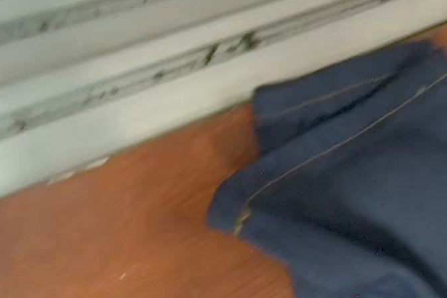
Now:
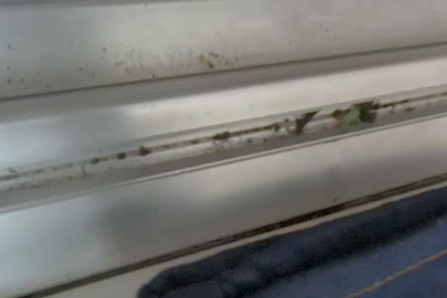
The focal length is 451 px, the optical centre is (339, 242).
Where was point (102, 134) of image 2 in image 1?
[87, 78]
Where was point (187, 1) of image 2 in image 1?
[127, 11]
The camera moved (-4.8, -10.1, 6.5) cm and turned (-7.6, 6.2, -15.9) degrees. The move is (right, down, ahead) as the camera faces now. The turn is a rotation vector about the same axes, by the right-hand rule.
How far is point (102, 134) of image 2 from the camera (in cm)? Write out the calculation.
In image 1: (87, 78)
Lens distortion: small, but non-square pixels can throw off triangulation
Estimated depth: about 11.5 cm
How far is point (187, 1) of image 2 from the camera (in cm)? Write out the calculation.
In image 1: (127, 11)
Lens distortion: small, but non-square pixels can throw off triangulation
Estimated depth: about 13.8 cm
